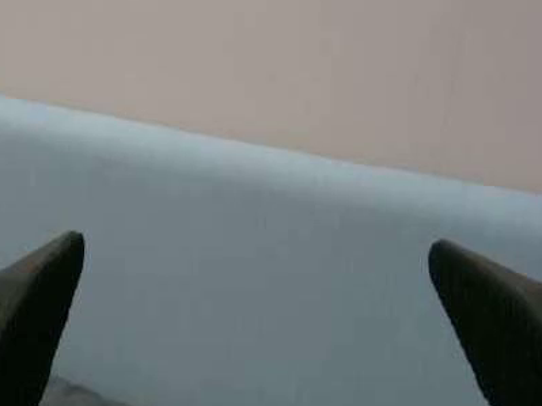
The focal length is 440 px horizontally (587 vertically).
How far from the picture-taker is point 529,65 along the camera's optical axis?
2.354ft

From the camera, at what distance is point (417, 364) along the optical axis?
667 mm

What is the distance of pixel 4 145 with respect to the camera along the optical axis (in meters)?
0.729

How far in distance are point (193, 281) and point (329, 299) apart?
0.709ft

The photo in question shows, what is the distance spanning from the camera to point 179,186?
0.691 m

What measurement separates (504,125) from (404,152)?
0.483ft

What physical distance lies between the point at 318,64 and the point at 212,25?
0.187 meters

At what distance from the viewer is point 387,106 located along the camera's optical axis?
0.753m

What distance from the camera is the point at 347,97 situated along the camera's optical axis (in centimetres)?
75.8

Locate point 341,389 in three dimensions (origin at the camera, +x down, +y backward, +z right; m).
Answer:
(0.218, -0.687, 0.109)

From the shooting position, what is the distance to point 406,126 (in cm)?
75.3

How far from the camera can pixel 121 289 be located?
2.382 feet

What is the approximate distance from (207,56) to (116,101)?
0.187m

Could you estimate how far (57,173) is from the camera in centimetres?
72.0

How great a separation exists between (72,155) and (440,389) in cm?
64.2

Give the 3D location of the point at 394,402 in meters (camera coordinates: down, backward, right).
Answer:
(0.228, -0.677, 0.186)

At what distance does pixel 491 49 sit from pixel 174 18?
19.90 inches

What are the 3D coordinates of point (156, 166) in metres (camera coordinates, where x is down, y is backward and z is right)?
(-0.044, -0.694, -0.183)
